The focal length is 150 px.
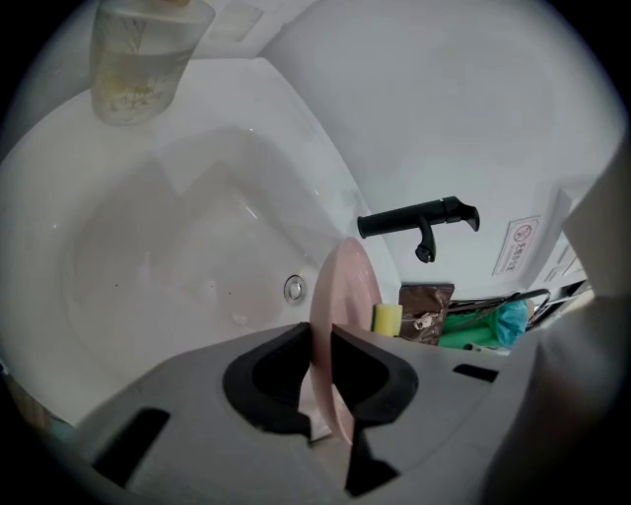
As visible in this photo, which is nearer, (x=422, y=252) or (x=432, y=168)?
(x=422, y=252)

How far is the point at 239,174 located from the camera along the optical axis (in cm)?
18.1

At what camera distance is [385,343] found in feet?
0.229

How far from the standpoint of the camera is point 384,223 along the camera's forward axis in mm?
254

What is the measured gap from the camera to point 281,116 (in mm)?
157

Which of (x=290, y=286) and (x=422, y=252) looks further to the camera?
(x=290, y=286)

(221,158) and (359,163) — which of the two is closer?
(221,158)

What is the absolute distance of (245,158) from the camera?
16.1 centimetres

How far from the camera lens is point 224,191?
189 mm

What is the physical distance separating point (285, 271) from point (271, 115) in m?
0.250

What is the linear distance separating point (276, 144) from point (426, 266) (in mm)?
538

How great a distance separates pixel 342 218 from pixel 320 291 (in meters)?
0.171

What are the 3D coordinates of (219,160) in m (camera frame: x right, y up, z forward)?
(-0.116, 0.110, 0.144)

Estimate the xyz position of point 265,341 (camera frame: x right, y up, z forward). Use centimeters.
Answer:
(-2.8, -5.0, 7.3)

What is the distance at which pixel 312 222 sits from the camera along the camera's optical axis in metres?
0.238

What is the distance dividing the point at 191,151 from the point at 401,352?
0.714ft

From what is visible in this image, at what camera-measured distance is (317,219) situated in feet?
0.759
